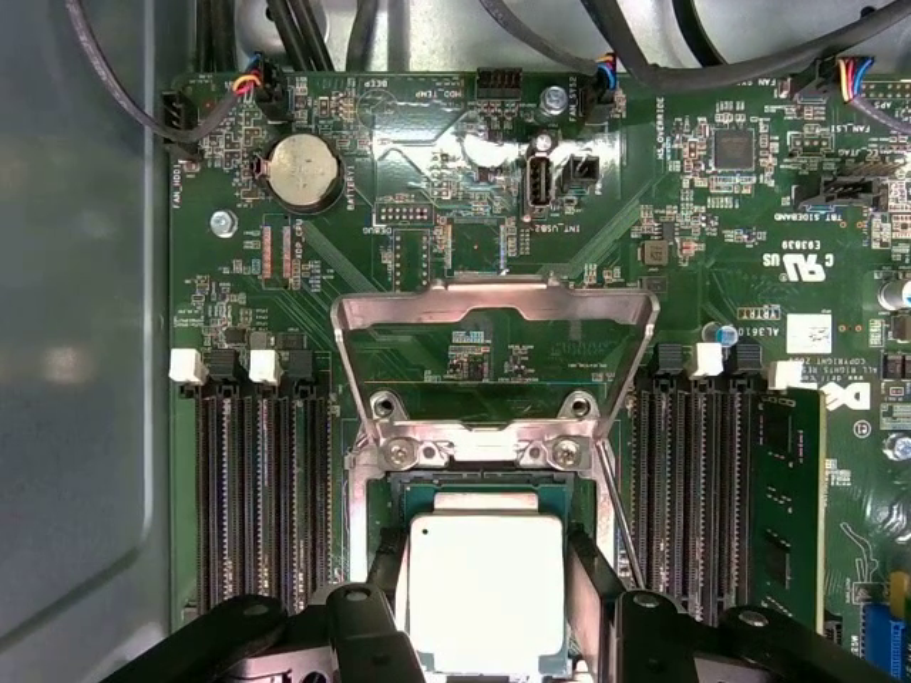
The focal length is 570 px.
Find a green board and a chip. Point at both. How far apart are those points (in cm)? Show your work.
Green board: pixel (755, 262), depth ≈ 16.1 cm
Chip: pixel (735, 155), depth ≈ 16.0 cm
Difference in the image plane ≈ 3.1 cm
Depth difference = 16.1 - 16.0 = 0.1 cm
Distance = sqrt(difference in the image plane^2 + depth difference^2) = sqrt(3.1^2 + 0.1^2) = 3.1 cm
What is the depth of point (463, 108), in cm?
16.0
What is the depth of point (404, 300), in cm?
15.7
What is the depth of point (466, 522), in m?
0.15
